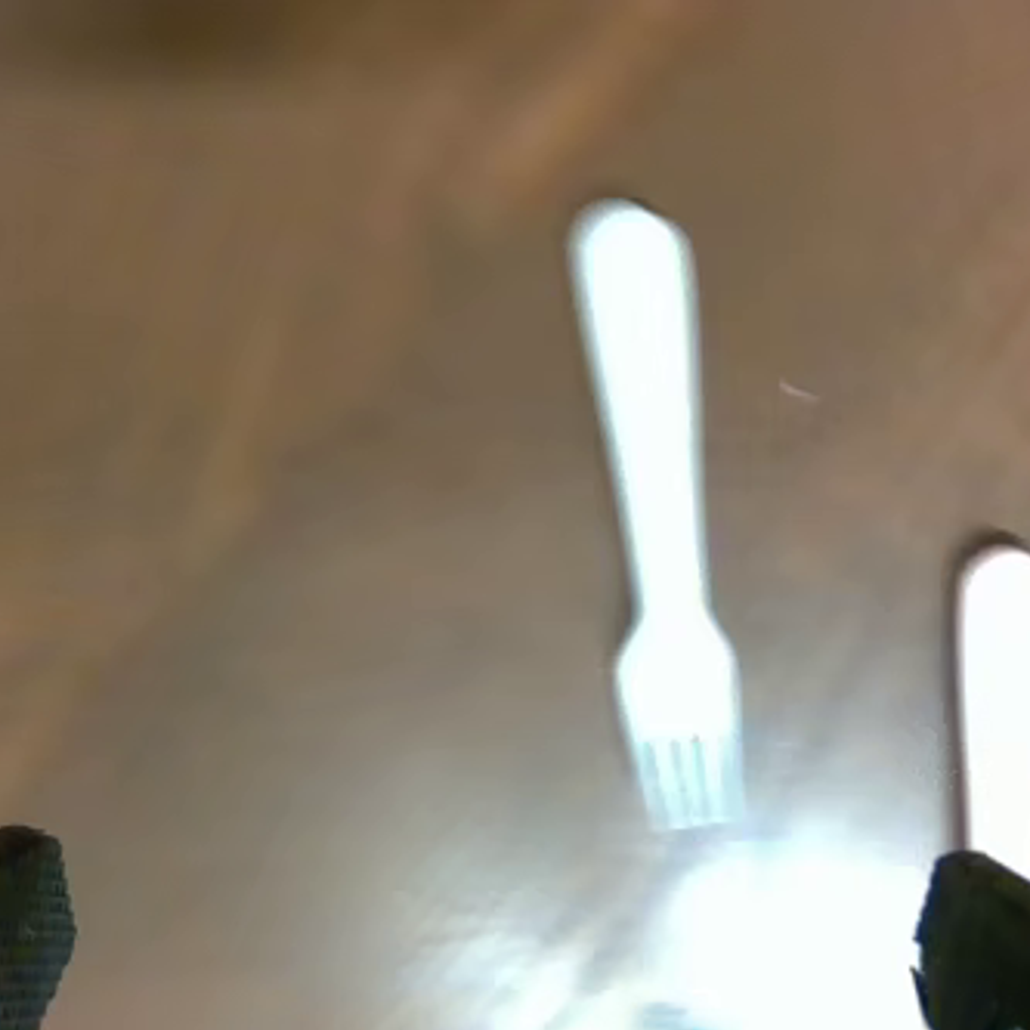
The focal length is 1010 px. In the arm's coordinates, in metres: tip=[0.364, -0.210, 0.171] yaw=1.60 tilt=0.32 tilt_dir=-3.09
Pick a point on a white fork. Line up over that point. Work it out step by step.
White fork: pixel (657, 527)
Spot straight below the gripper: (493, 610)
Offset right in the image ≈ 0.044 m
Offset up in the image ≈ 0.023 m
Image right, in the arm's axes = (cos(yaw), sin(yaw)) = (cos(1.60), sin(1.60)) = (-0.029, 1.000)
Image up, in the arm's axes = (-sin(yaw), cos(yaw)) = (-1.000, -0.029)
Move = offset right * image right + offset up * image up = 0.044 * (-0.029, 1.000) + 0.023 * (-1.000, -0.029) = (-0.024, 0.043) m
New position = tip + move = (0.364, -0.210) + (-0.024, 0.043) = (0.340, -0.167) m
Length of the move = sqrt((-0.024)^2 + 0.043^2) = 0.049 m
Lined up to begin with (within 0.02 m)? 0.049 >= 0.02, so no
